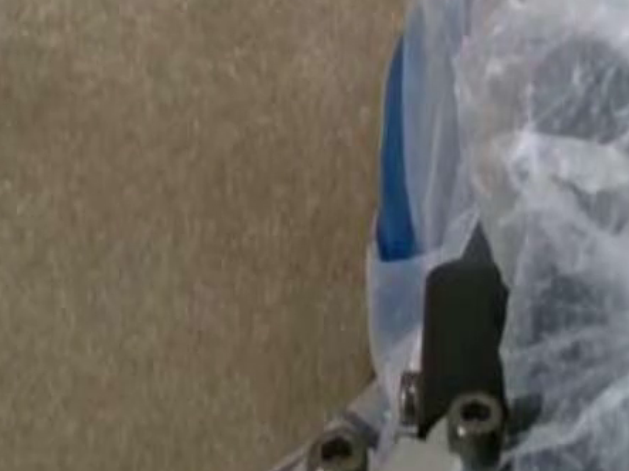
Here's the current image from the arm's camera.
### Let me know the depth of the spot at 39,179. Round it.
39 centimeters.

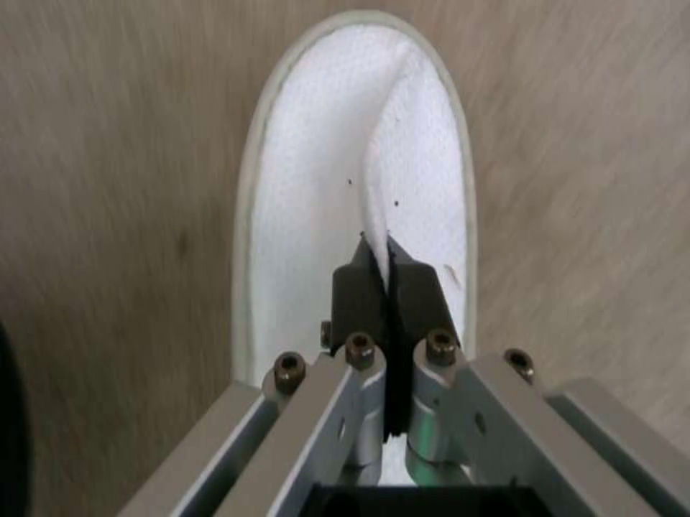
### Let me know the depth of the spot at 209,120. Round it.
23 centimeters.

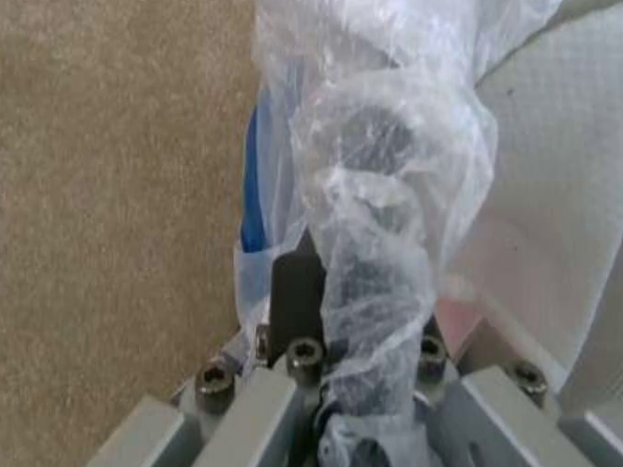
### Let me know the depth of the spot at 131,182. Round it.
36 centimeters.

